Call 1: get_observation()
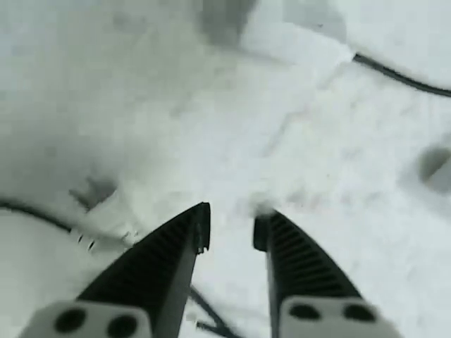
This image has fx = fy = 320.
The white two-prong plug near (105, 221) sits 17.8 centimeters from the camera.
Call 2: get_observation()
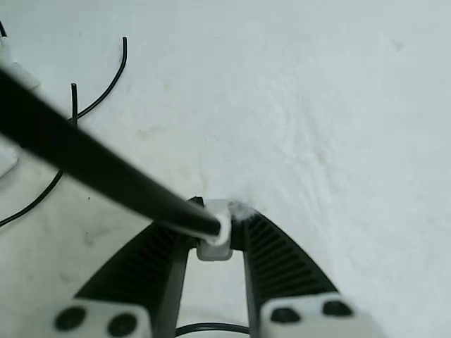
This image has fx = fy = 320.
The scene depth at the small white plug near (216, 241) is 11.9 centimeters.
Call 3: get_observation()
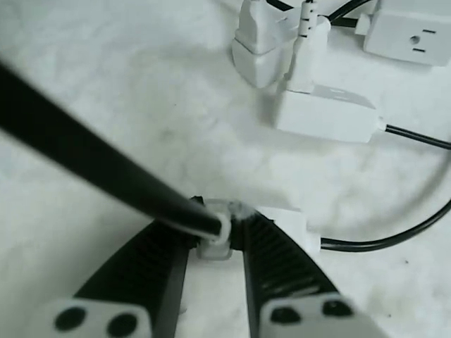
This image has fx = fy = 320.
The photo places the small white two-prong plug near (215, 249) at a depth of 12.2 centimeters.
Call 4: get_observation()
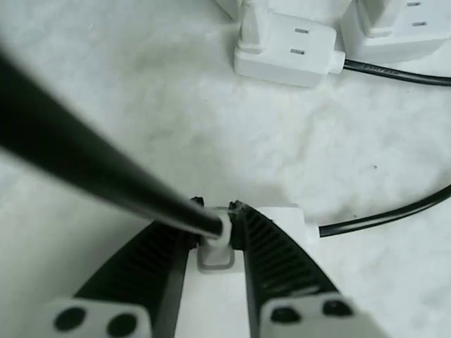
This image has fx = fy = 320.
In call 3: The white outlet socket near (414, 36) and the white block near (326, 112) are 7.4 centimeters apart.
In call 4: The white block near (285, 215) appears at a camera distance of 14.4 centimeters.
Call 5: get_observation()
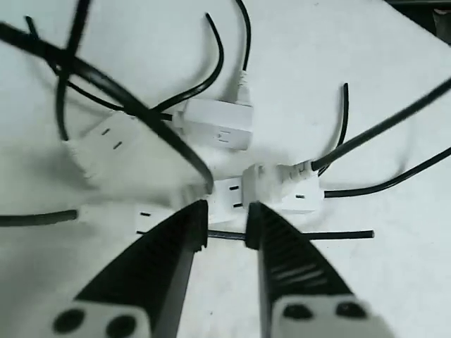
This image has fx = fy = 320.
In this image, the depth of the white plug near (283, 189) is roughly 19.5 centimeters.
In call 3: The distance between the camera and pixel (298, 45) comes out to 15.0 centimeters.
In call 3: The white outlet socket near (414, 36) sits 17.6 centimeters from the camera.
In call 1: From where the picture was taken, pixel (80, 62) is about 16.3 centimeters away.
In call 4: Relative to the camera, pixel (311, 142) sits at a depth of 16.9 centimeters.
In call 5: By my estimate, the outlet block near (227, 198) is 20.6 centimeters from the camera.
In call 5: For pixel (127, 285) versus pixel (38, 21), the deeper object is pixel (38, 21).
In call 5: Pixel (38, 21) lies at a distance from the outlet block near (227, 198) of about 19.5 centimeters.
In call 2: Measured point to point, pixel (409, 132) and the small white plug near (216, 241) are 20.1 centimeters apart.
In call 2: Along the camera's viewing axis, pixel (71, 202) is 24.3 centimeters out.
